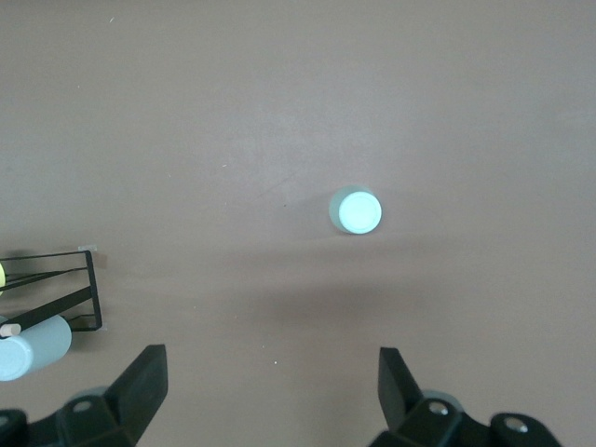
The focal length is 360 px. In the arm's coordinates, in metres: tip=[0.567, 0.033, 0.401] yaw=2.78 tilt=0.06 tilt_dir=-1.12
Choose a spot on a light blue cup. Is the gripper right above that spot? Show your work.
Light blue cup: pixel (28, 351)
Going straight down, the gripper lands at: (302, 243)
Offset right in the picture ≈ -0.334 m
Offset up in the picture ≈ -0.110 m
Picture right, in the arm's axes = (cos(yaw), sin(yaw)) = (cos(2.78), sin(2.78)) = (-0.935, 0.354)
Picture up, in the arm's axes = (-sin(yaw), cos(yaw)) = (-0.354, -0.935)
Move = offset right * picture right + offset up * picture up = -0.334 * (-0.935, 0.354) + (-0.110) * (-0.354, -0.935) = (0.351, -0.015) m
New position = tip + move = (0.567, 0.033) + (0.351, -0.015) = (0.918, 0.018) m
Length of the move = sqrt(0.351^2 + (-0.015)^2) = 0.351 m
Lined up (within 0.02 m)? 0.351 >= 0.02, so no
